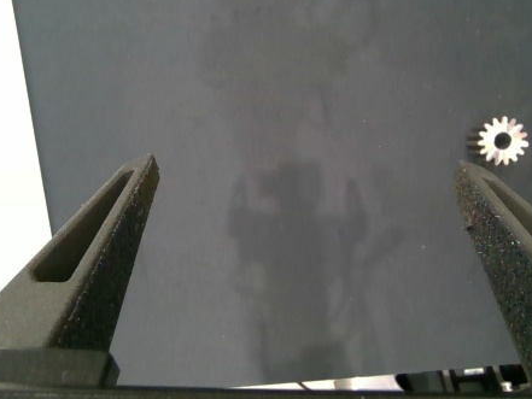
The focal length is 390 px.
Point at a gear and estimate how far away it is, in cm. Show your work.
Pixel: (502, 144)
Edges: (479, 150), (522, 132)
Size in pixels = √((522 − 479)² + (150 − 132)²) = 47 px
True size ≈ 4.1 cm
Distance from the camera = focal length × true size ÷ size in pixels = 390 × 4.1 ÷ 47 = 34.0 cm
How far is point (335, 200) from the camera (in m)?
0.379
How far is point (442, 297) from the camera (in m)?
0.380
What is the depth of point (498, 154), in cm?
34.1
